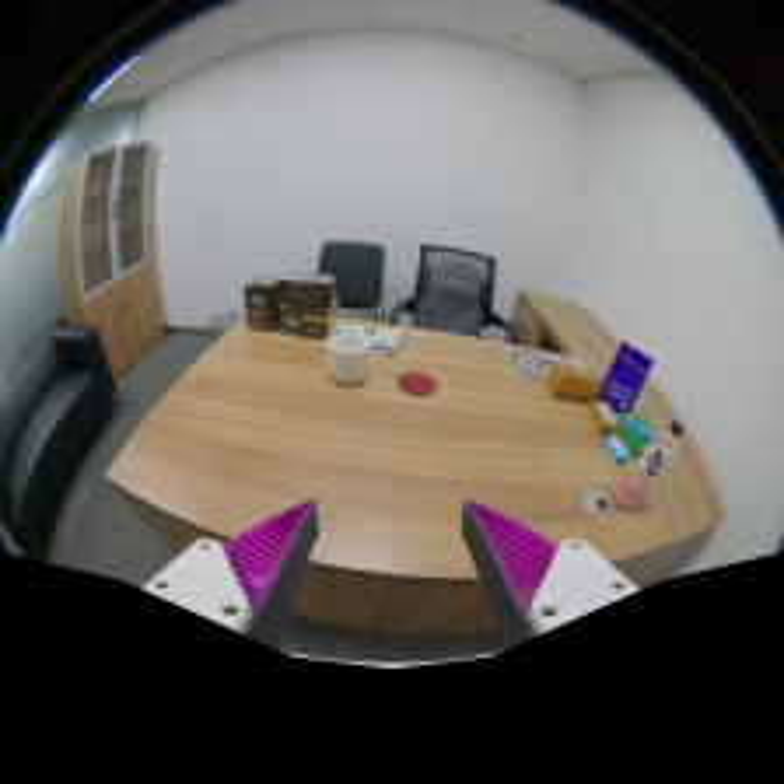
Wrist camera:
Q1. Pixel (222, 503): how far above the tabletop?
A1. ~0.0 cm

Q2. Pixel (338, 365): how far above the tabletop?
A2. ~5.6 cm

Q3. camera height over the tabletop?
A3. ~41.0 cm

